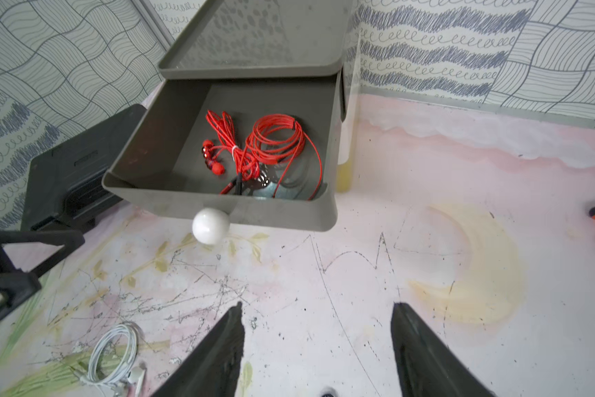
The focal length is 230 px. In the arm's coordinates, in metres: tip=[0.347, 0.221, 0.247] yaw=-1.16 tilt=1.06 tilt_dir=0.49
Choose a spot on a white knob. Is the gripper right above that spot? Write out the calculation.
White knob: at (210, 226)
Going straight down, the gripper lands at: (343, 341)
Offset right in the image ≈ -0.094 m
Offset up in the image ≈ 0.067 m
Image right, in the arm's axes = (cos(yaw), sin(yaw)) = (cos(-1.16), sin(-1.16)) = (0.399, -0.917)
Image up, in the arm's axes = (-sin(yaw), cos(yaw)) = (0.917, 0.399)
Move = offset right × image right + offset up × image up = -0.094 × (0.399, -0.917) + 0.067 × (0.917, 0.399) = (0.024, 0.113) m
New position = tip + move = (0.347, 0.221) + (0.024, 0.113) = (0.371, 0.334) m
Length of the move = √(0.024² + 0.113²) = 0.116 m
Lined up (within 0.02 m)? 0.116 ≥ 0.02, so no
